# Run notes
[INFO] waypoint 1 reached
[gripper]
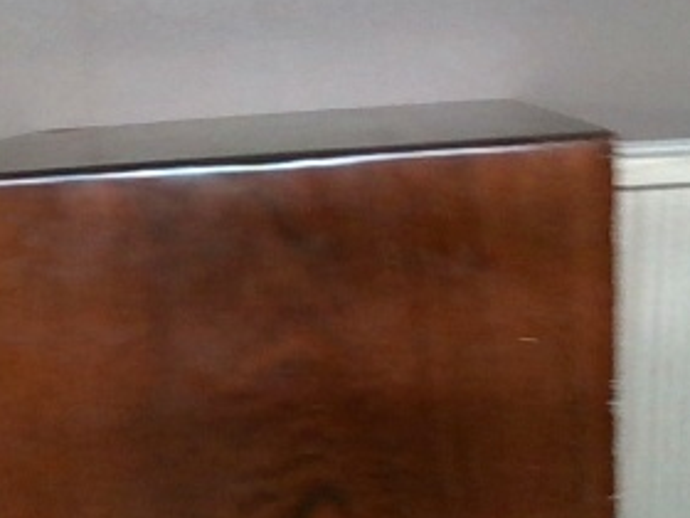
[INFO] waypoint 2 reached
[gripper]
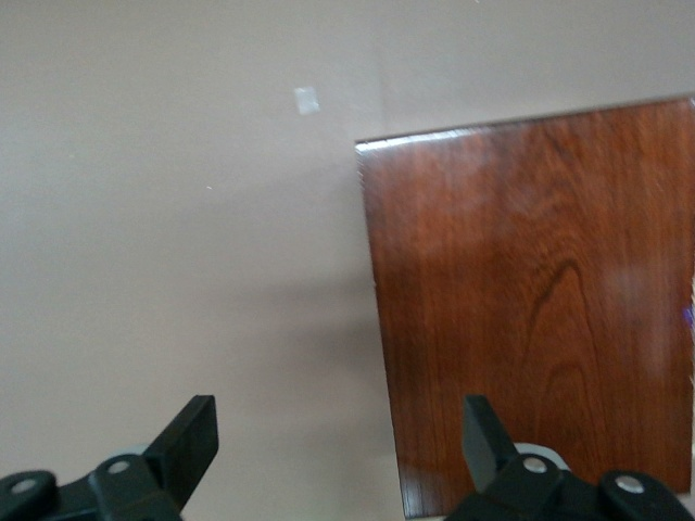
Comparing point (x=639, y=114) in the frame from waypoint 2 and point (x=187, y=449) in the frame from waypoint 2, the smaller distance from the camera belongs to point (x=187, y=449) in the frame from waypoint 2.
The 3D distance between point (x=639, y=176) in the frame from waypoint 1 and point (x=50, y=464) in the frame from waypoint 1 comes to 272 mm.
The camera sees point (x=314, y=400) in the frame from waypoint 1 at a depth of 324 mm.
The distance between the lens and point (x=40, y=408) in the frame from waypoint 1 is 324 mm.
